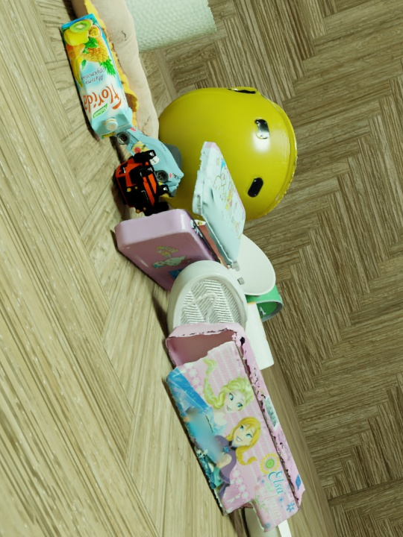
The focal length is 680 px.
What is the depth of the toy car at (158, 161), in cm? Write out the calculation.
Edges: (117, 134), (175, 194)
Actual span: about 9.8 cm
Span in pixels = sqrt((175 - 117)^2 + (194 - 134)^2) = 83 px
Distance from the camera = focal length * actual span / span in pixels = 680 * 9.8 / 83 = 80.3 cm
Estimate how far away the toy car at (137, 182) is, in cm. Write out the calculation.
Edges: (130, 156), (151, 214)
Actual span: about 6.5 cm
Span in pixels = sqrt((151 - 130)^2 + (214 - 156)^2) = 62 px
Distance from the camera = focal length * actual span / span in pixels = 680 * 6.5 / 62 = 71.3 cm
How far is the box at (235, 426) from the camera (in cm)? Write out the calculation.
Edges: (194, 323), (271, 529)
Actual span: about 22.1 cm
Span in pixels = sqrt((271 - 194)^2 + (529 - 323)^2) = 220 px
Distance from the camera = focal length * actual span / span in pixels = 680 * 22.1 / 220 = 68.3 cm
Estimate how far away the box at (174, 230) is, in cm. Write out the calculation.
Edges: (152, 150), (152, 279)
Actual span: about 13.5 cm
Span in pixels = 279 - 150 = 129 px
Distance from the camera = focal length * actual span / span in pixels = 680 * 13.5 / 129 = 71.2 cm
